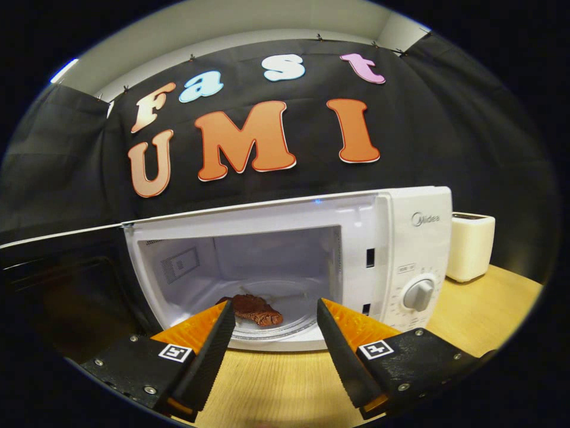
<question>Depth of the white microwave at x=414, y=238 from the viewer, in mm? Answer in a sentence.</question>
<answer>The range from the camera to the white microwave at x=414, y=238 is 143mm.</answer>
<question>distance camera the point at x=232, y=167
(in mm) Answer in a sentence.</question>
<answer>The range from the camera to the point at x=232, y=167 is 625mm.</answer>
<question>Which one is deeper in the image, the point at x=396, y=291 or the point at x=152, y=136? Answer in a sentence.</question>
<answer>Seen from the camera, of the point at x=152, y=136 and the point at x=396, y=291 the further one is the point at x=152, y=136.</answer>
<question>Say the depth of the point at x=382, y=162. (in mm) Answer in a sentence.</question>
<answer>The camera sees the point at x=382, y=162 at a depth of 595mm.</answer>
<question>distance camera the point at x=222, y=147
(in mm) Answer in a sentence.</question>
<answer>The range from the camera to the point at x=222, y=147 is 617mm.</answer>
